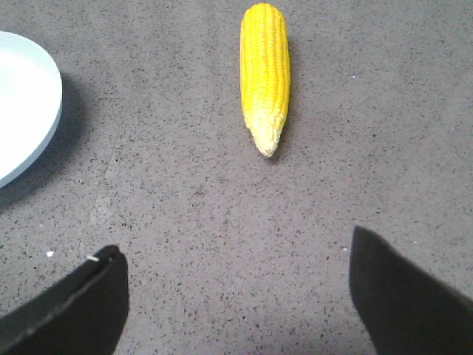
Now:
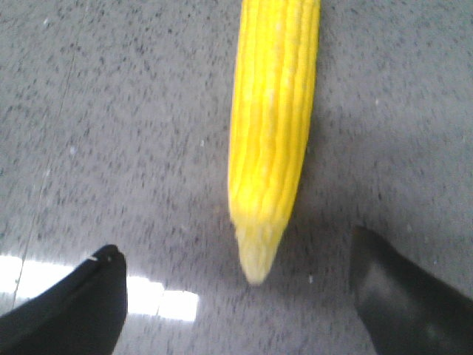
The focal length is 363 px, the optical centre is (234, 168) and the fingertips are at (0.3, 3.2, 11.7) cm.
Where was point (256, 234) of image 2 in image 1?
[264, 120]
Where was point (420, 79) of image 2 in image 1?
[360, 65]
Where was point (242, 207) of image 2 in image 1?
[253, 107]
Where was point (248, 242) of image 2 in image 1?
[259, 126]
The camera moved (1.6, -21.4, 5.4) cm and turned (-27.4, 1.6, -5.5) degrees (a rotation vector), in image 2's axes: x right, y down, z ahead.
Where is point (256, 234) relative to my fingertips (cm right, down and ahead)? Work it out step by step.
Same point in image 1: (264, 120)
Lens distortion: small
Without the rotation = (264, 120) rotated by (27.4, -1.6, 5.5) degrees = (274, -81)
Parallax in y = -81 - 234 = -315 px
Pixels from centre = -81 - 168 = -249 px
Depth = (focal length * move down - pixels from centre * move ahead) / parallax = (363 * (-21.4) - (-249) * 5.4) / (-315) = (-7768.2 - (-1344.6)) / (-315) = -6423.6 / (-315) = 20.4 cm
Right of the camera = (x - centre x) * depth / focal length = (256 - 234) * 20.4 / 363 = 1.2 cm
Down from the camera = (y - centre y) * depth / focal length = (234 - 168) * 20.4 / 363 = 3.7 cm
Offset = (right, down, depth) - fingertips = (1.2, 3.7, 20.4) - (0.3, 3.2, 11.7) = (0.9, 0.5, 8.7) cm
Between the fingers? no
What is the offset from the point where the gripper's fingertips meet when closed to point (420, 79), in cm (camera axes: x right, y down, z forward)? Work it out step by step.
Same point in image 1: (360, 65)
Lens distortion: small
Without the rotation = (360, 65) rotated by (27.4, -1.6, 5.5) degrees = (407, -151)
Parallax in y = -151 - 79 = -230 px
Pixels from centre = -151 - 168 = -319 px
Depth = (focal length * move down - pixels from centre * move ahead) / parallax = (363 * (-21.4) - (-319) * 5.4) / (-230) = (-7768.2 - (-1722.6)) / (-230) = -6045.6 / (-230) = 26.3 cm
Right of the camera = (x - centre x) * depth / focal length = (420 - 234) * 26.3 / 363 = 13.5 cm
Down from the camera = (y - centre y) * depth / focal length = (79 - 168) * 26.3 / 363 = -6.4 cm
Offset = (right, down, depth) - fingertips = (13.5, -6.4, 26.3) - (0.3, 3.2, 11.7) = (13.2, -9.6, 14.6) cm
Between the fingers? no
